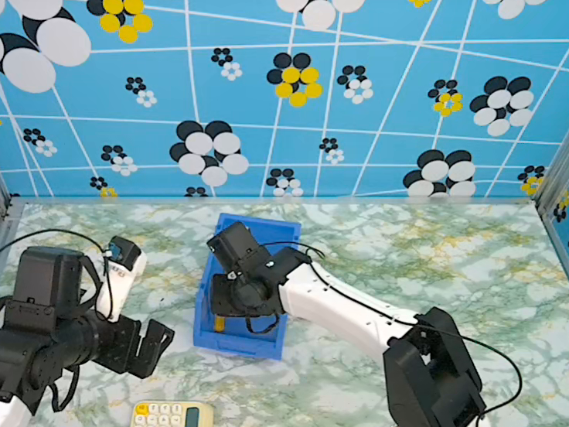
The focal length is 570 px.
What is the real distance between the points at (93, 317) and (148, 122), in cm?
57.2
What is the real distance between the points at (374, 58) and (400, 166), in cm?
27.4
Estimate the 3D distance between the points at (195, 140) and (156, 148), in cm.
8.2
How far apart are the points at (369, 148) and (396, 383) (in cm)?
66.9
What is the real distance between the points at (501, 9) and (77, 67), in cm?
73.5
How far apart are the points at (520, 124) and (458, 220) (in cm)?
22.0
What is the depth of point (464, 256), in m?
1.131
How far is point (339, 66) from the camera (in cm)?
103.2
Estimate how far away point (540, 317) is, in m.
1.041
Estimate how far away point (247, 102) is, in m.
1.084
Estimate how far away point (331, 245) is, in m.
1.152
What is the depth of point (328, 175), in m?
1.224
